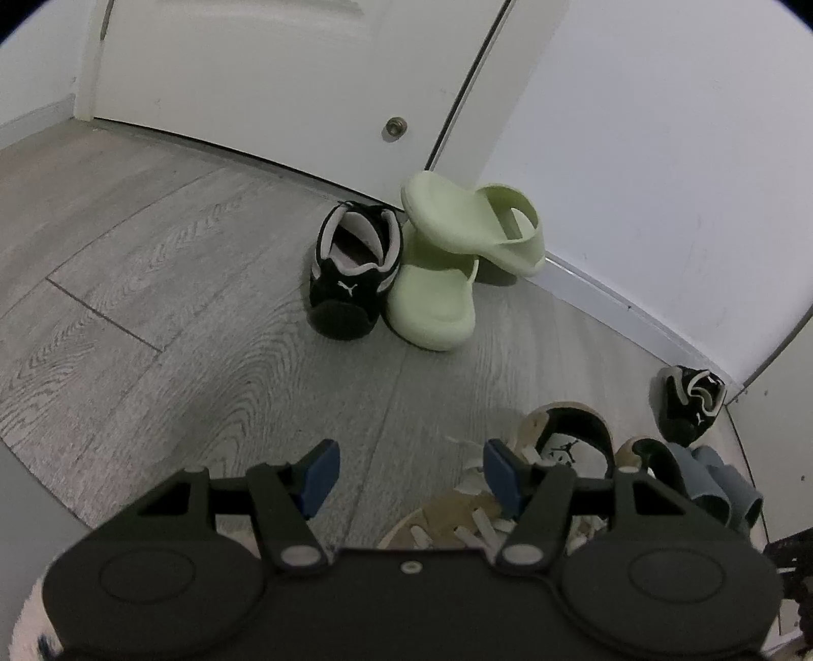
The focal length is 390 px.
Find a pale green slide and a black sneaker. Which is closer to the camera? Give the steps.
Pale green slide: pixel (461, 221), depth ≈ 45.6 cm
Black sneaker: pixel (371, 269), depth ≈ 33.6 cm
Compare the depths: 33.6 < 45.6
Closer: black sneaker
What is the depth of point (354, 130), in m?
0.54
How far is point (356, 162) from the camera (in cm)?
57.7
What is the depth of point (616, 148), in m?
0.46
